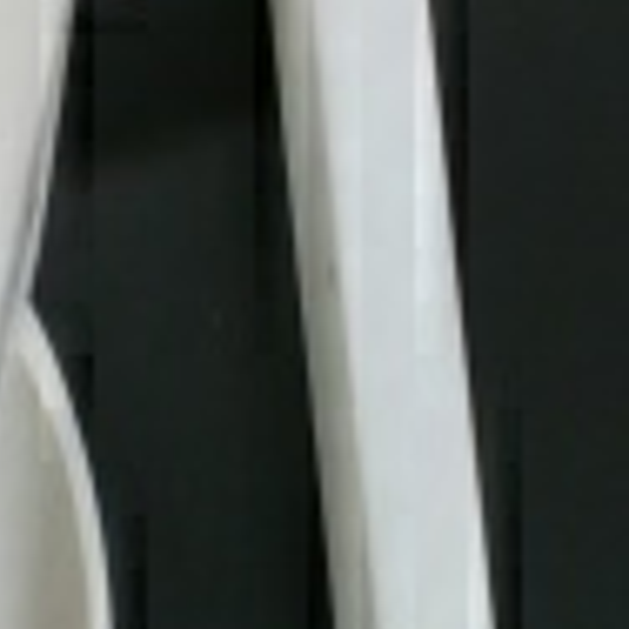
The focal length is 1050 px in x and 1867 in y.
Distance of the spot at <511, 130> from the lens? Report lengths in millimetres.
218 mm
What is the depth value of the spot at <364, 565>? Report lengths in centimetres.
17.8 cm
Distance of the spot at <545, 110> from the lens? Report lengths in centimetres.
22.0 cm
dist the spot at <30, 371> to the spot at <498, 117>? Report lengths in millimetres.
101 mm
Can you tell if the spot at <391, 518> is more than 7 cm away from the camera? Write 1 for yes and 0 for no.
1
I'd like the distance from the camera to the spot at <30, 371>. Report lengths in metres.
0.165 m
